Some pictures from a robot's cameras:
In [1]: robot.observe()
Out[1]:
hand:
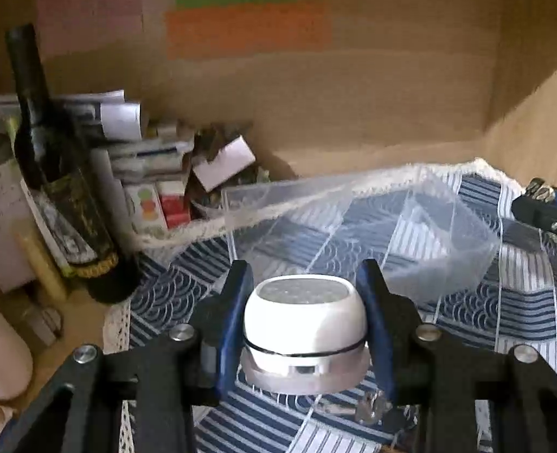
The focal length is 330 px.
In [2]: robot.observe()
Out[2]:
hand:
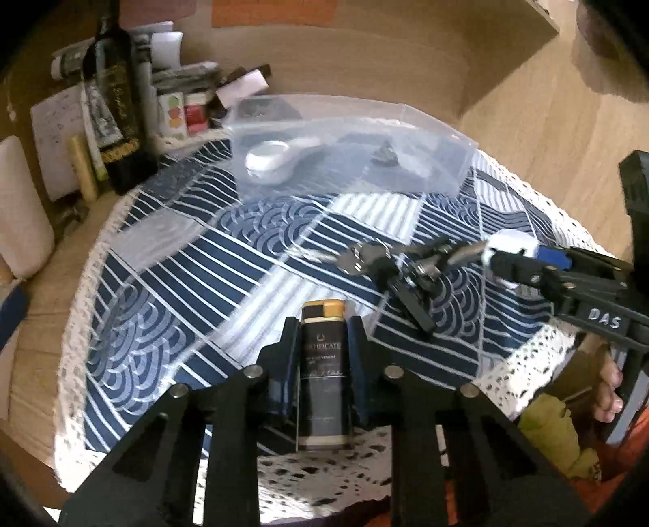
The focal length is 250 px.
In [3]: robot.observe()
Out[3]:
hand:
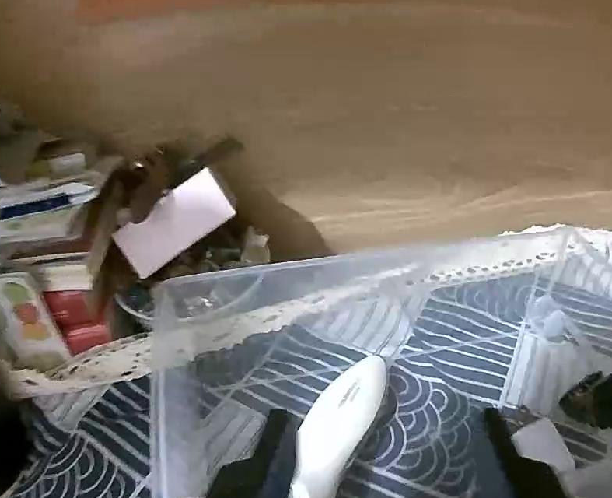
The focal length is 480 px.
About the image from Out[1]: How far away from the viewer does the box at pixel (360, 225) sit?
16.5in
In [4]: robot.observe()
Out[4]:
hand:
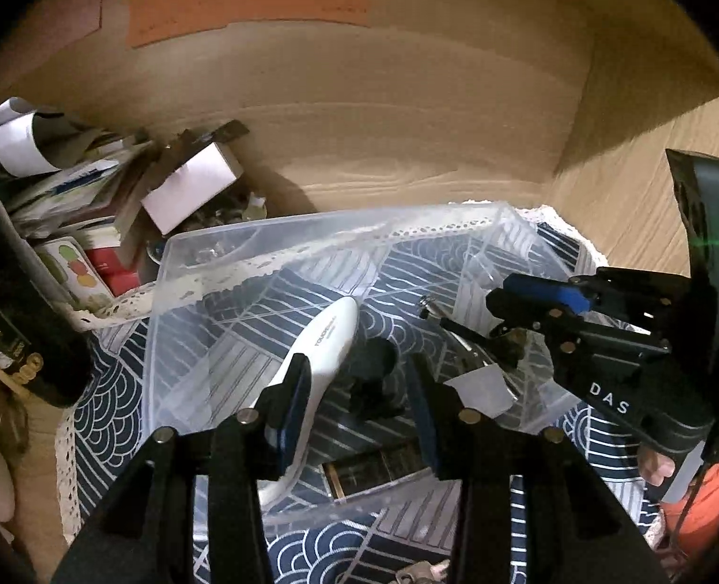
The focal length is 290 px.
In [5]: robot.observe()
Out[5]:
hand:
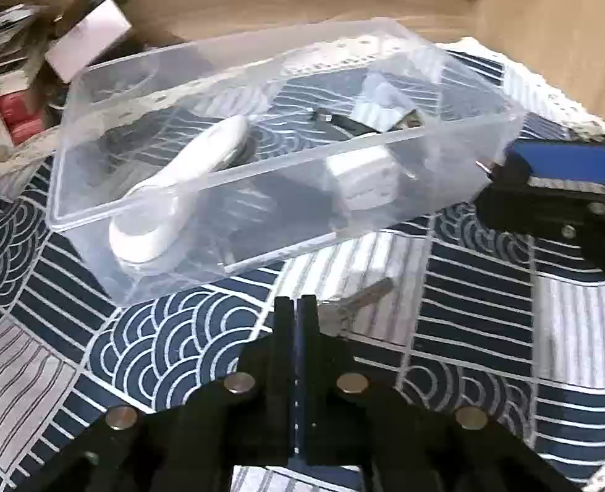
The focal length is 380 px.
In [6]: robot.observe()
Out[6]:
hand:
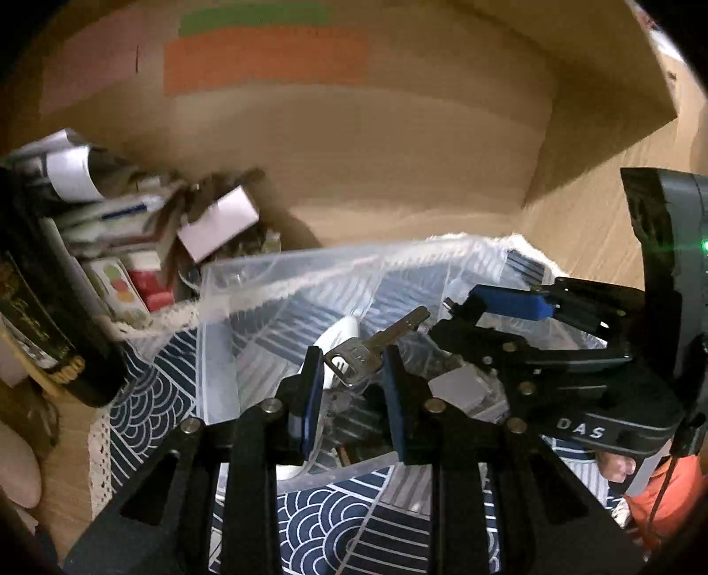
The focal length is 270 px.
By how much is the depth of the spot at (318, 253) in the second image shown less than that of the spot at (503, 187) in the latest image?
7.4in
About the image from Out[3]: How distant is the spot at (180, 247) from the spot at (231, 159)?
3.4in
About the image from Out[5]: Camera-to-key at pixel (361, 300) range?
7.6in
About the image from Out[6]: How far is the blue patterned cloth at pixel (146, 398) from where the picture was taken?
6.2in
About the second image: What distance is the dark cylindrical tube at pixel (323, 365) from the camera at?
3.8in
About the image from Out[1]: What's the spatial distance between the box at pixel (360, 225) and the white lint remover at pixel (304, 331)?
13.6in
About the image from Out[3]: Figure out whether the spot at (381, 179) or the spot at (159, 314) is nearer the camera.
the spot at (159, 314)
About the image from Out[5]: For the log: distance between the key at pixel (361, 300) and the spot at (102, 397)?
5.5in
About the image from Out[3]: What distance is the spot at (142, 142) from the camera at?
12.4in
